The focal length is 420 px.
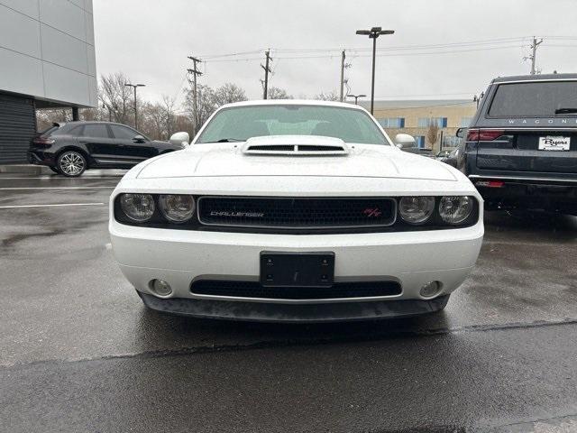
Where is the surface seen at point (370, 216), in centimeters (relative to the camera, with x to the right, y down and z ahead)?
(40, 0, 207)

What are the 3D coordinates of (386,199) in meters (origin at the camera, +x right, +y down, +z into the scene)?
(0.48, -0.08, 2.05)

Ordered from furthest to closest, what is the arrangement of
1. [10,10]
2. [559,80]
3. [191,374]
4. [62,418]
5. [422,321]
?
1. [10,10]
2. [559,80]
3. [422,321]
4. [191,374]
5. [62,418]

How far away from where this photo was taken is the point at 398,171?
216 centimetres

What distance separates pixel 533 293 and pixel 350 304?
1832 millimetres

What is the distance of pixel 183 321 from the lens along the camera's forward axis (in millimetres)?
2549

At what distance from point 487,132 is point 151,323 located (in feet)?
13.0

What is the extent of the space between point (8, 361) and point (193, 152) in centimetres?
162

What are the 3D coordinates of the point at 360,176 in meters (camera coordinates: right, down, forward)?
(0.35, -0.19, 2.05)

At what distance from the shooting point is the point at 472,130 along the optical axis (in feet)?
15.5

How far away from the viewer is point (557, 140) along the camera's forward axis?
436cm

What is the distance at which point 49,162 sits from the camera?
1130 cm

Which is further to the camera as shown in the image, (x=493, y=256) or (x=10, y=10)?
(x=10, y=10)

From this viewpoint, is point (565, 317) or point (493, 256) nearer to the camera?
point (565, 317)

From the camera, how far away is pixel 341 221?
6.72 feet

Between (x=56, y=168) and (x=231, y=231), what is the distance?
11.4 m

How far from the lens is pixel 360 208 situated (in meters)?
2.05

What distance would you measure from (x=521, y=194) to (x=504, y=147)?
0.54 metres

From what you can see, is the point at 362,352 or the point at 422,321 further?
the point at 422,321

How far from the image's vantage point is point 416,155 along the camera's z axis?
3078 millimetres

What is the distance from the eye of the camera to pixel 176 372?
204cm

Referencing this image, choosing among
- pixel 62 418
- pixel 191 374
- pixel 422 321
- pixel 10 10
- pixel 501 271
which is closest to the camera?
pixel 62 418

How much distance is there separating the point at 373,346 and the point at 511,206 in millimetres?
3436
